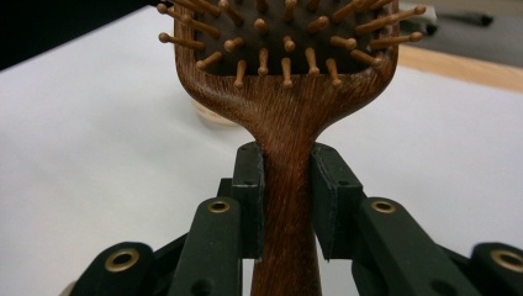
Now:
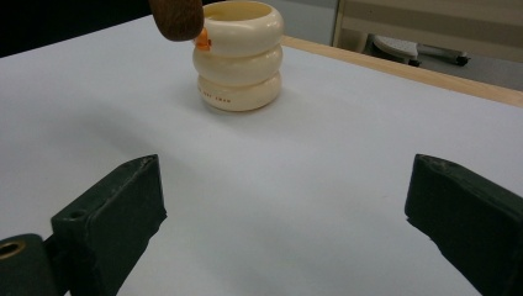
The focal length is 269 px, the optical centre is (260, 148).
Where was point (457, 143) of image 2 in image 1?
[476, 152]
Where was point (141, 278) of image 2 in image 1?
out of view
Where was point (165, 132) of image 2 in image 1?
[161, 154]
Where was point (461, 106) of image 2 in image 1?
[483, 103]
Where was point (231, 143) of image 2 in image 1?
[228, 165]
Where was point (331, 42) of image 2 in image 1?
hidden
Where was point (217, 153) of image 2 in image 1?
[214, 178]
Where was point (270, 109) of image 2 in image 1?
hidden
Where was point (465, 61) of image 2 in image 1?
[490, 19]
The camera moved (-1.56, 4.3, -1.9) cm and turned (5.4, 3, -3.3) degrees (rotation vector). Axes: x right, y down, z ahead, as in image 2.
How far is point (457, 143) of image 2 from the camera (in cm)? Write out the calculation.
Match in image 1: (476, 152)
Lens distortion: small
Corrected for the turn = (476, 152) rotated by (-5.4, -3, 3.3) degrees = (454, 188)
Disparity in y = 188 - 143 = 45 px
Pixels from centre = 188 - 148 = 40 px
Depth = (focal length * move down - pixels from centre * move ahead) / disparity = (269 * 4.3 - 40 * (-1.9)) / 45 = (1156.7 - (-76)) / 45 = 1232.7 / 45 = 27.4 cm
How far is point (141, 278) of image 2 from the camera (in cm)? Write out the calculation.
Match in image 1: out of view, so can't triangulate
Depth ≈ 17.4 cm
